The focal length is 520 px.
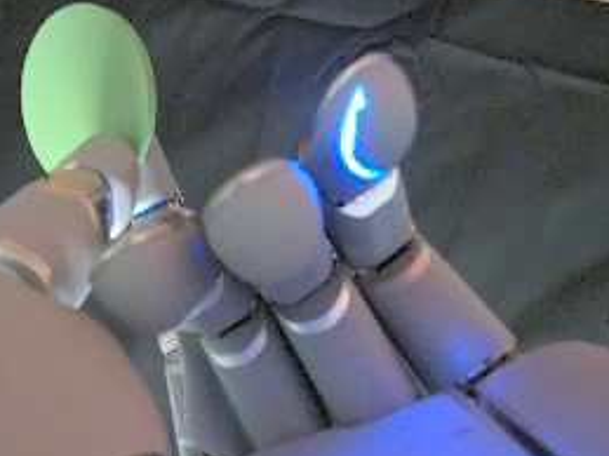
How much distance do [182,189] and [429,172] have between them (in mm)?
249

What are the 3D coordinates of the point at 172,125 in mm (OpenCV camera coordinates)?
(-139, -95, 544)

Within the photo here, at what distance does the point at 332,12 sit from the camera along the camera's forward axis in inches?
21.31

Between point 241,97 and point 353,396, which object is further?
point 241,97

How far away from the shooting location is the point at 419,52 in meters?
0.544

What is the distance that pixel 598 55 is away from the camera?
54.5 cm

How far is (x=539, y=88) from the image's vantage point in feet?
1.795

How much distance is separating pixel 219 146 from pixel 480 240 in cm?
27.6

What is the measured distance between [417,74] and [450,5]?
6.0cm

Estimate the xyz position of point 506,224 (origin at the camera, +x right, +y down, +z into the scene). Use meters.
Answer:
(0.194, 0.001, 0.555)

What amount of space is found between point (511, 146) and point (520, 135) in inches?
0.49

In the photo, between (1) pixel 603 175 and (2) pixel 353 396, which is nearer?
(2) pixel 353 396

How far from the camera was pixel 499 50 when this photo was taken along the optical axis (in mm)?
545

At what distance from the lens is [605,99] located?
0.548 meters

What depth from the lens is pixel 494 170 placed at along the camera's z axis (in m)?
0.552

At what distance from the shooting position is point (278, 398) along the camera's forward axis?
3.74 inches

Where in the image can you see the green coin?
[85,88]
